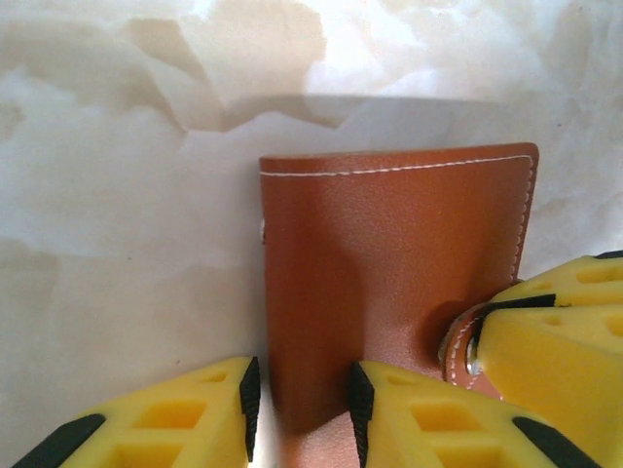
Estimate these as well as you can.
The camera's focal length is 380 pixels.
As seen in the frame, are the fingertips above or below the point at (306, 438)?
The fingertips appear above the point at (306, 438) in the frame.
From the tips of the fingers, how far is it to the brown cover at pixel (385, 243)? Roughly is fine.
The brown cover at pixel (385, 243) sits 4 cm from the gripper's fingertips.
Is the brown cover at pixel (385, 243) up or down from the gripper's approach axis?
In the gripper's own frame, the vertical direction toward the brown cover at pixel (385, 243) is up.
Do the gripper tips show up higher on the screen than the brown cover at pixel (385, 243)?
No.
